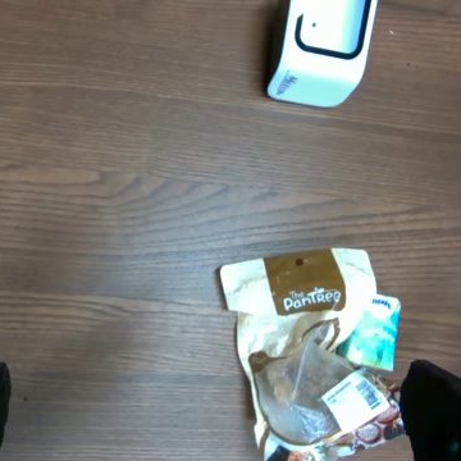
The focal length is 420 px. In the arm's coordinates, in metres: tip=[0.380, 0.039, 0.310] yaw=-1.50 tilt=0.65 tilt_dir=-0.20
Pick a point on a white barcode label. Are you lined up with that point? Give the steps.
White barcode label: pixel (356, 402)
Going straight down, the gripper lands at: (134, 319)
Error right in the image ≈ 0.194 m
Error up in the image ≈ -0.071 m
Image right, in the arm's axes = (cos(yaw), sin(yaw)) = (cos(-1.50), sin(-1.50)) = (0.071, -0.997)
Image up, in the arm's axes = (-sin(yaw), cos(yaw)) = (0.997, 0.071)
Move = error right × image right + error up × image up = 0.194 × (0.071, -0.997) + (-0.071) × (0.997, 0.071) = (-0.057, -0.198) m
Goal = tip + move = (0.380, 0.039) + (-0.057, -0.198) = (0.323, -0.159) m
Length of the move = √((-0.057)² + (-0.198)²) = 0.206 m
Lined up (within 0.02 m)? 0.206 ≥ 0.02, so no
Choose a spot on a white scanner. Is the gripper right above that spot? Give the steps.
White scanner: pixel (322, 32)
Going straight down, the gripper lands at: (134, 319)
Error right in the image ≈ 0.170 m
Error up in the image ≈ 0.280 m
Image right, in the arm's axes = (cos(yaw), sin(yaw)) = (cos(-1.50), sin(-1.50)) = (0.071, -0.997)
Image up, in the arm's axes = (-sin(yaw), cos(yaw)) = (0.997, 0.071)
Move = error right × image right + error up × image up = 0.170 × (0.071, -0.997) + 0.280 × (0.997, 0.071) = (0.291, -0.150) m
Goal = tip + move = (0.380, 0.039) + (0.291, -0.150) = (0.671, -0.111) m
Length of the move = √(0.291² + (-0.150)²) = 0.327 m
Lined up (within 0.02 m)? 0.327 ≥ 0.02, so no
